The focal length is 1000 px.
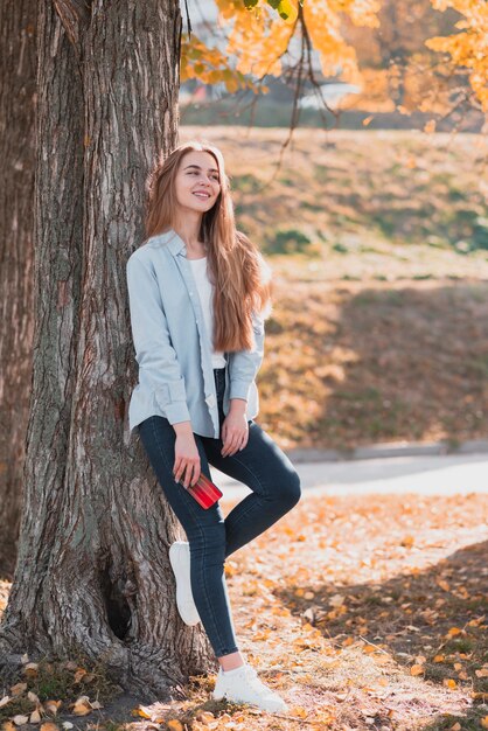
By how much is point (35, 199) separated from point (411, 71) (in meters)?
5.17

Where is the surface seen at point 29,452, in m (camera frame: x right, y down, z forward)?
(-0.97, 0.39, 4.53)

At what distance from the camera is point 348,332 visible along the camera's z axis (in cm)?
1634

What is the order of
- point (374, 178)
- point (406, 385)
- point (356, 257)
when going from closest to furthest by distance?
1. point (406, 385)
2. point (356, 257)
3. point (374, 178)

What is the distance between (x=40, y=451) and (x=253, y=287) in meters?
1.21

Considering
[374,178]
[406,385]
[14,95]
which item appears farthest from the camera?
[374,178]

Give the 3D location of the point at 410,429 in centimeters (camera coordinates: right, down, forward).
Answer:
(238, 91, 1438)

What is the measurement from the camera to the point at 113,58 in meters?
4.27

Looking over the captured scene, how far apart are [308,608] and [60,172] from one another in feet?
9.84

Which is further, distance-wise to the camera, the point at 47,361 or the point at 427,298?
the point at 427,298

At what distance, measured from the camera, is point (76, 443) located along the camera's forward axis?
4312 mm

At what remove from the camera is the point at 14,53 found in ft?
20.0

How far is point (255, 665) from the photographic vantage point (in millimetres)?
4605

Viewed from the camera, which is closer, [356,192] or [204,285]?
[204,285]

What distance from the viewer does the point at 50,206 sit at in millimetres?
4504

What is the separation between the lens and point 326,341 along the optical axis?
52.6ft

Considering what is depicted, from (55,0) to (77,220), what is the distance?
942 mm

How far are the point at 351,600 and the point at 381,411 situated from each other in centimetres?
862

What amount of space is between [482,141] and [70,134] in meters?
4.73

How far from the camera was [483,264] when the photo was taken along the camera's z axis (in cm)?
2144

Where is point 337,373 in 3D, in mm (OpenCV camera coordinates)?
(1429, 115, 15266)

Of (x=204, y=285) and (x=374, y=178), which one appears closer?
(x=204, y=285)

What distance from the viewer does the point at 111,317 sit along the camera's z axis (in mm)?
4262
